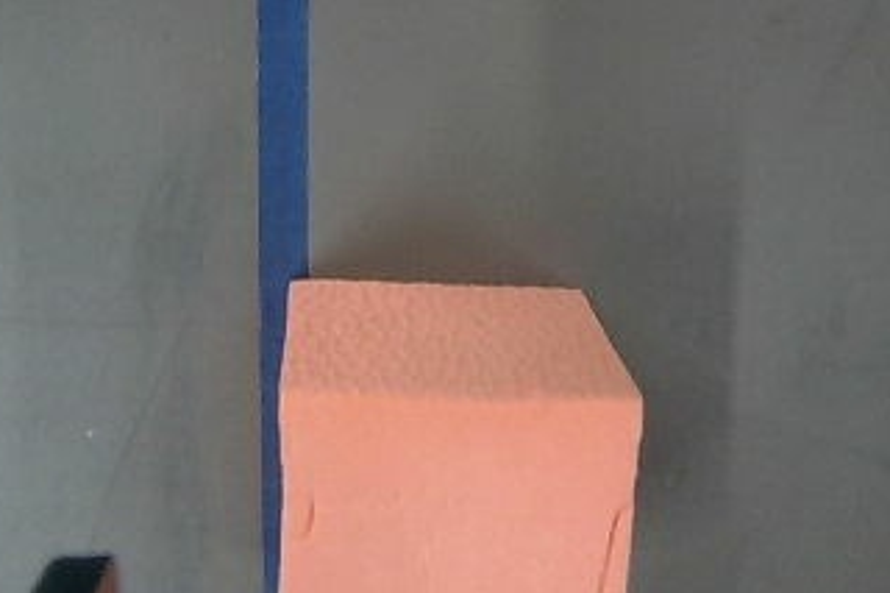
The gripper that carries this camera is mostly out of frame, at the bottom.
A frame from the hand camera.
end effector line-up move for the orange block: 0.4 centimetres to the left / 0.4 centimetres up.
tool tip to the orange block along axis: 4.6 centimetres.
